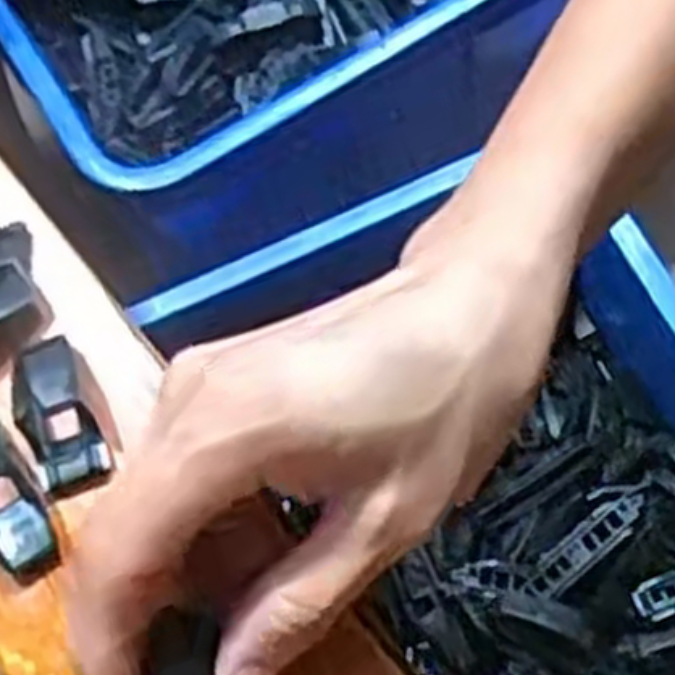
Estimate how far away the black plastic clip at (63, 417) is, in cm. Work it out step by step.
Edge pixels: (30, 346), (81, 492)
Real size ≈ 4.1 cm
Apparent size = √((81 − 30)² + (492 − 346)²) = 155 px
Focal length ≈ 1210 px
Depth = focal length × real size / apparent size = 1210 × 4.1 / 155 = 32.0 cm
